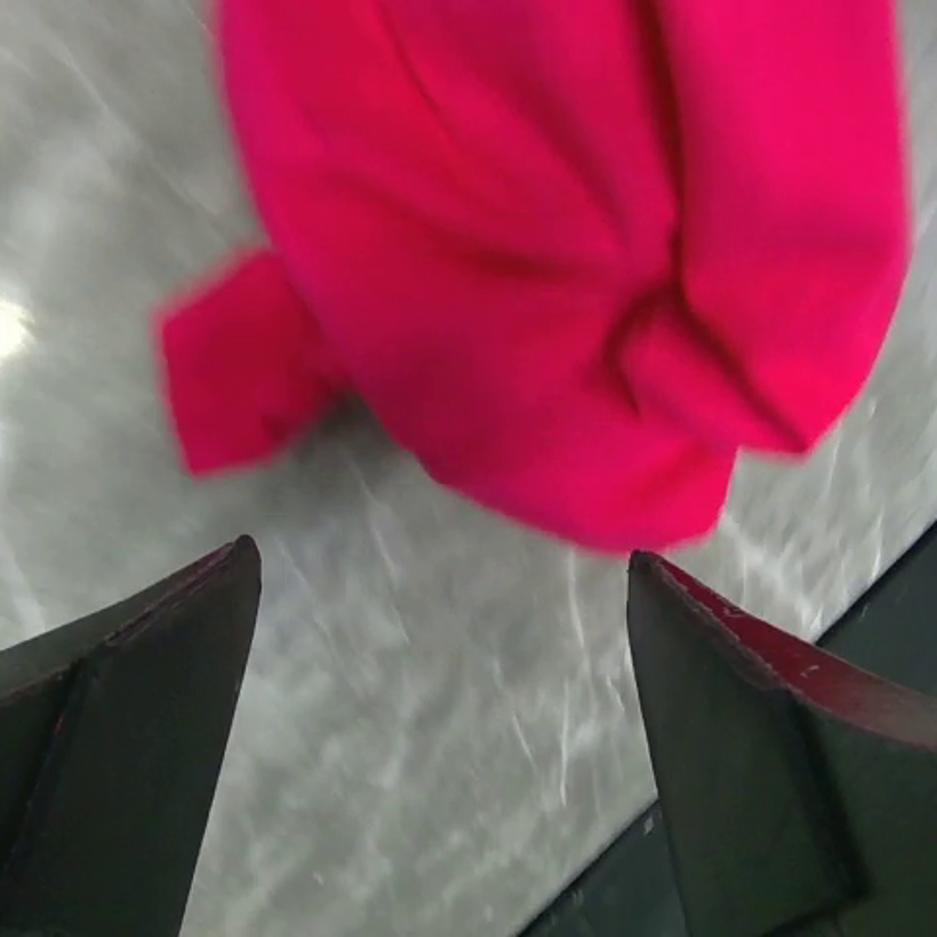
What's the distance to the cloth at (588,239) from the camera position? Roughly is fine. Reply in plain English. About 19 centimeters from the camera.
Do I correct left or right to get aligned with the cloth at (588,239)? Reply in plain English. I'm going with right.
